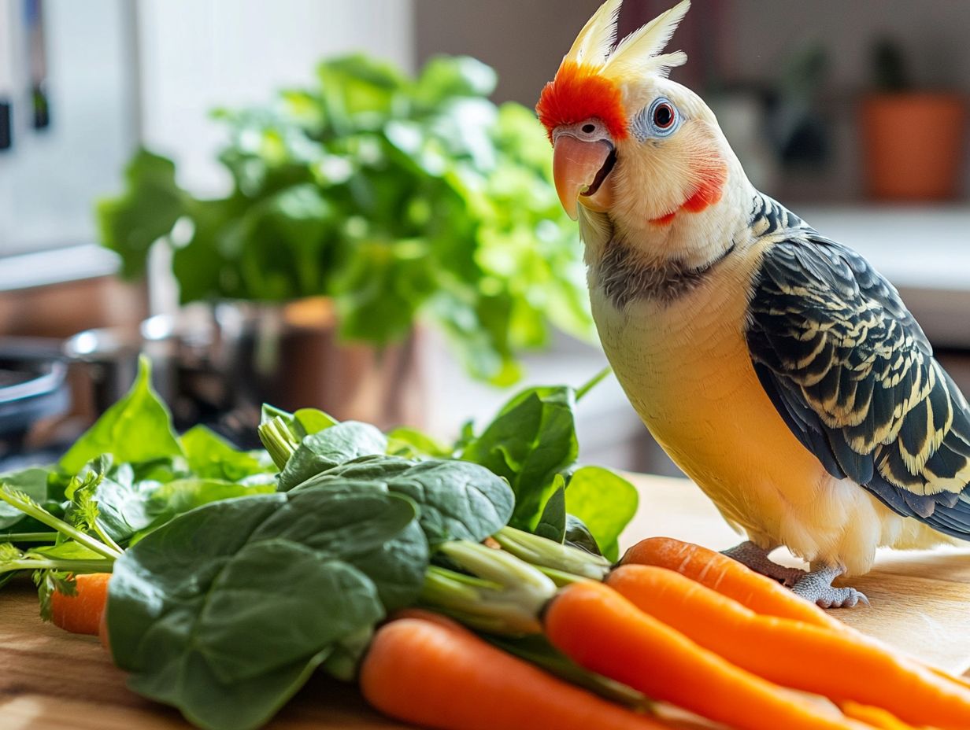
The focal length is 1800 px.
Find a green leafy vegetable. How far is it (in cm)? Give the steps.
Location: (377, 211)
Edges: (101, 203), (575, 234)
Apparent size = √((575 - 101)² + (234 - 203)²) = 475 px
Real size ≈ 31.6 cm
Depth = focal length × real size / apparent size = 1800 × 31.6 / 475 = 119.7 cm
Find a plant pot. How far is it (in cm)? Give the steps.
Location: (316, 363)
Edges: (218, 333), (420, 396)
Apparent size = √((420 - 218)² + (396 - 333)²) = 212 px
Real size ≈ 14.0 cm
Depth = focal length × real size / apparent size = 1800 × 14.0 / 212 = 118.9 cm
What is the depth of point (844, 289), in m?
0.779
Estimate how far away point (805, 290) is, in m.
0.769
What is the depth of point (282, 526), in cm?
72.8
